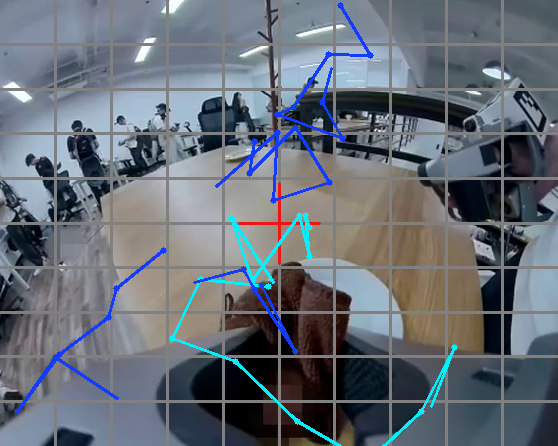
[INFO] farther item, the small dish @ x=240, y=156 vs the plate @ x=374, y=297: the small dish
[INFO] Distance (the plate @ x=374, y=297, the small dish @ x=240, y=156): 77 centimeters
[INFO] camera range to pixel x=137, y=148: 327 centimeters
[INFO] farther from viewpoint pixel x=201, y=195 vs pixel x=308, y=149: pixel x=308, y=149
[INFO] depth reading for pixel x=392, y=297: 16 centimeters
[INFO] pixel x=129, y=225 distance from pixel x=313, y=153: 70 centimeters
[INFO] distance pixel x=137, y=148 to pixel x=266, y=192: 451 centimeters
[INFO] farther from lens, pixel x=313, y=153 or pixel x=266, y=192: pixel x=313, y=153
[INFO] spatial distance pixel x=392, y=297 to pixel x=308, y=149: 90 centimeters
